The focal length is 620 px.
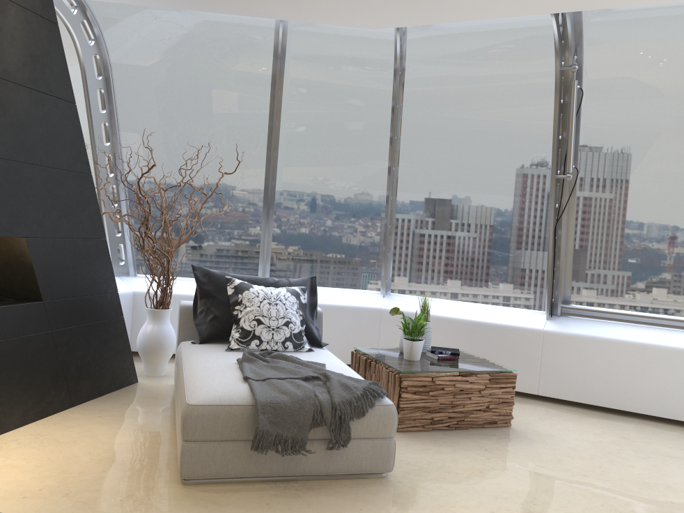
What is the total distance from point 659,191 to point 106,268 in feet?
14.6

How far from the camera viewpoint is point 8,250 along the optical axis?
3.74 metres

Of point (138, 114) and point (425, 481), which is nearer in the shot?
point (425, 481)

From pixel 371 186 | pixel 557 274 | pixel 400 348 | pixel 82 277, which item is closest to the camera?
pixel 82 277

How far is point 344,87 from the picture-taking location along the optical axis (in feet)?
19.3

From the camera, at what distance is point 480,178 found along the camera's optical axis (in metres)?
5.81

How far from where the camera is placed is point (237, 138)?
5985 mm

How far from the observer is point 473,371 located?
441cm

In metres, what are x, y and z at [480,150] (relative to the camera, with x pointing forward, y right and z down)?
(5.74, 1.28, -0.98)

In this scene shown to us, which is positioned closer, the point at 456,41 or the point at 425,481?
the point at 425,481

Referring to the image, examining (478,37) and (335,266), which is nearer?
(478,37)

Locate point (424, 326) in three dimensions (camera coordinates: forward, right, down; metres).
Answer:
(4.66, 0.62, 0.53)

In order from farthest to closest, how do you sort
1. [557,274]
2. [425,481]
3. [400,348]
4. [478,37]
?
1. [557,274]
2. [478,37]
3. [400,348]
4. [425,481]

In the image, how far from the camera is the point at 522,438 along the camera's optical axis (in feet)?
14.2

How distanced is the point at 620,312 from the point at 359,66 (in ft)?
10.6

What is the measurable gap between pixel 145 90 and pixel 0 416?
10.9ft

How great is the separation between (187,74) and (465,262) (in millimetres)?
3212

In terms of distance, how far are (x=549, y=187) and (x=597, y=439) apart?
2.23 meters

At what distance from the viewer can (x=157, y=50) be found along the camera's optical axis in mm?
5636

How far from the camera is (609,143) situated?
5.22 meters

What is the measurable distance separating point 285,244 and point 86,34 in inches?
104

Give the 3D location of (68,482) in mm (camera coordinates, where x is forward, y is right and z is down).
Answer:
(3040, -1346, 1113)

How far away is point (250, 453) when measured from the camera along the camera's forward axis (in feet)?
10.4
